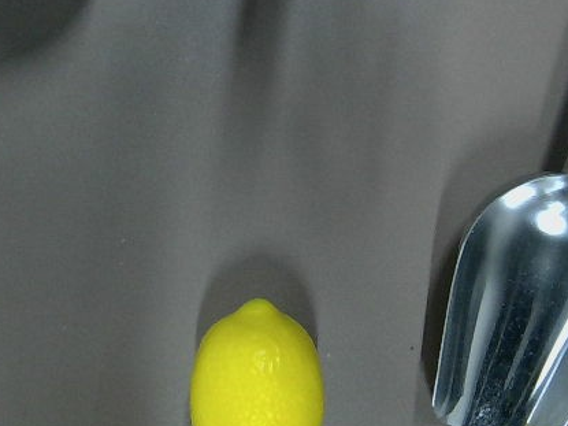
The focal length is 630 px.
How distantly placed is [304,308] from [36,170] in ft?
0.526

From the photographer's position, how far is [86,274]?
1.090ft

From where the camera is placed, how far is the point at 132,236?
33.4cm

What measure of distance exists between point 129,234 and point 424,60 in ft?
0.612

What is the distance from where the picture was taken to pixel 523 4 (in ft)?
1.162

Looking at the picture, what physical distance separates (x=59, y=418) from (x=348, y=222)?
185 mm

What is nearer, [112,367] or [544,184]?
[544,184]

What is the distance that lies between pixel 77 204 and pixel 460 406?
0.754 feet

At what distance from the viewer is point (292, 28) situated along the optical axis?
341 mm

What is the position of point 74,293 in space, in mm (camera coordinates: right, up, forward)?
(-110, -43, 332)

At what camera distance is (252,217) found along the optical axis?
0.340 meters

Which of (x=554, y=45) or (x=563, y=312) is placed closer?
(x=563, y=312)

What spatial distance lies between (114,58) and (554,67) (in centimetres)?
24.3

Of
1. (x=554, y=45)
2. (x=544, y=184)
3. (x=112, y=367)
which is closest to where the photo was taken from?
(x=544, y=184)

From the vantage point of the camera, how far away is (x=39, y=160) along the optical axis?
1.080ft

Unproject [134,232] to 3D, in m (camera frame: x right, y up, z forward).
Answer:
(-0.079, -0.010, 0.335)

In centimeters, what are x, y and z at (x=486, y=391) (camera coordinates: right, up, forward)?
(10.7, -9.4, 33.9)

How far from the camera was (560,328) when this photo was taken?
32.8 centimetres

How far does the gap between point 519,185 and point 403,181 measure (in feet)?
0.203

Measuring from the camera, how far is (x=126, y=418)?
1.099 feet

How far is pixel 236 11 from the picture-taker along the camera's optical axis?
339mm

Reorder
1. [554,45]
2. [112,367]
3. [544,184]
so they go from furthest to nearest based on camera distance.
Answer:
[554,45] → [112,367] → [544,184]
